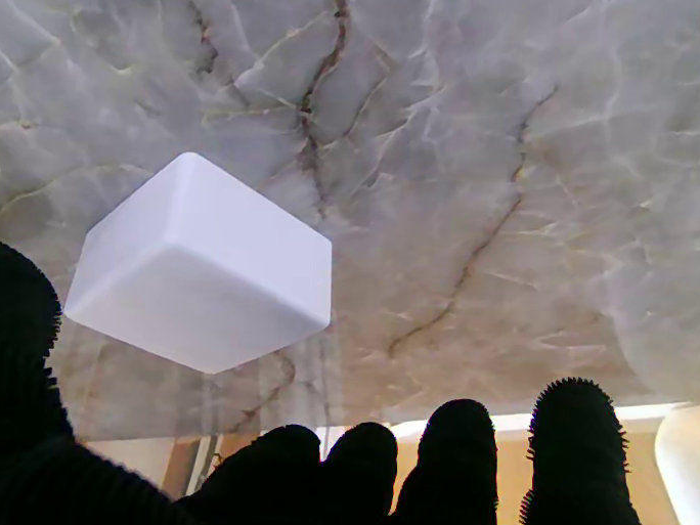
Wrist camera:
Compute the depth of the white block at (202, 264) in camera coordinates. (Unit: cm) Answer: approximately 14.0 cm
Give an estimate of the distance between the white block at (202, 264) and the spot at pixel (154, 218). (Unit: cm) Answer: approximately 1.8 cm
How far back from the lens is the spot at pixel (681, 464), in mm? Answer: approximately 275 mm
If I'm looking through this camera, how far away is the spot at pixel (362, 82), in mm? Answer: approximately 130 mm
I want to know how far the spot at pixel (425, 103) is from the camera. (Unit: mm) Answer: approximately 136 mm
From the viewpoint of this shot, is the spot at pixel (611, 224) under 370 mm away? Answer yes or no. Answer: yes
